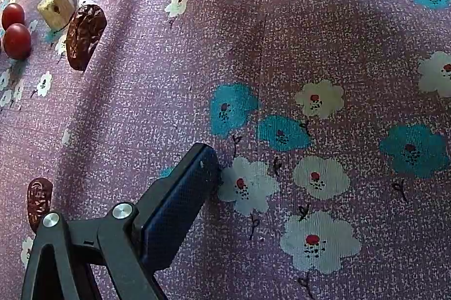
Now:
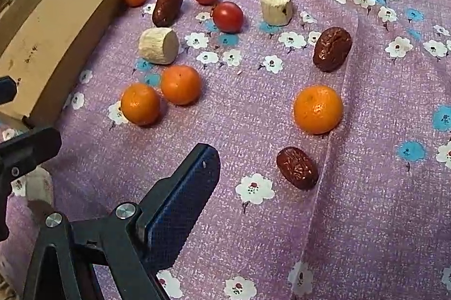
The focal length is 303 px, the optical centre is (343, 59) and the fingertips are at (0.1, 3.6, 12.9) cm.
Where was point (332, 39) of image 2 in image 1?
[76, 26]
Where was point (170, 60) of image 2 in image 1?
out of view
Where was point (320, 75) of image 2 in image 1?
[79, 80]
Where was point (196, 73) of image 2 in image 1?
out of view
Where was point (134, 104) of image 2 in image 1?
out of view
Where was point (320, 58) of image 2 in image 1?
[72, 58]
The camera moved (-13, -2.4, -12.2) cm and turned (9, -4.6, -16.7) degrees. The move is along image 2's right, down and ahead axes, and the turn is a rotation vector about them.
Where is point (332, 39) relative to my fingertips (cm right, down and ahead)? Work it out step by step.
Same point in image 1: (76, 26)
Lens distortion: too large to triangulate
Depth ≈ 26.6 cm
Right of the camera = (x - centre x) × depth / focal length = (332 - 343) × 26.6 / 303 = -1.0 cm
Down from the camera = (y - centre y) × depth / focal length = (39 - 59) × 26.6 / 303 = -1.8 cm
Offset = (right, down, depth) - fingertips = (-1.0, -1.8, 26.6) - (0.1, 3.6, 12.9) = (-1.1, -5.4, 13.7) cm
Is that point where the fingertips would close? no
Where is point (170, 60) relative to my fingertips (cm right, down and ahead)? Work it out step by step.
Same point in image 1: out of view, so can't triangulate
Depth ≈ 24.1 cm
Right of the camera ≈ -15.6 cm
Down from the camera ≈ 0.1 cm
Offset = (right, down, depth) - fingertips = (-15.6, 0.1, 24.1) - (0.1, 3.6, 12.9) = (-15.7, -3.5, 11.2) cm
Is that point where the fingertips would close? no
